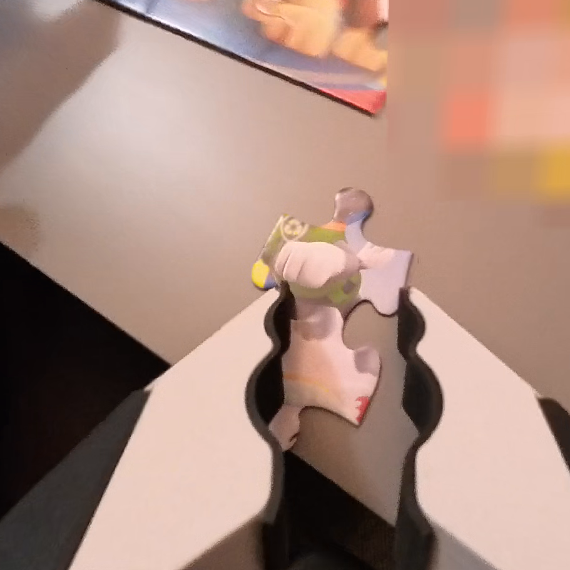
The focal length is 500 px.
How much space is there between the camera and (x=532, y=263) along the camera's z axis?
6.01 inches

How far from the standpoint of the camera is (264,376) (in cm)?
10.0

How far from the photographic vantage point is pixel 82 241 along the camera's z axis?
6.82 inches

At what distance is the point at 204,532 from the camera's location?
6.7cm

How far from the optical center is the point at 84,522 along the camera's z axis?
0.070m

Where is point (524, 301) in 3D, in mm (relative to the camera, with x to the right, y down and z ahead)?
(75, 6, 149)

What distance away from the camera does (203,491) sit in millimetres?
73

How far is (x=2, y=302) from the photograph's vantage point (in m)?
0.228

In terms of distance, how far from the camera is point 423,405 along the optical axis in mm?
101

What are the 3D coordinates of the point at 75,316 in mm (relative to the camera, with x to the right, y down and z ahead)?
(-88, 16, 230)

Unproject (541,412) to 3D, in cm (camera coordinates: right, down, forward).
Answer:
(4.6, 2.3, 8.2)

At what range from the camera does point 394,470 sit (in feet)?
0.449
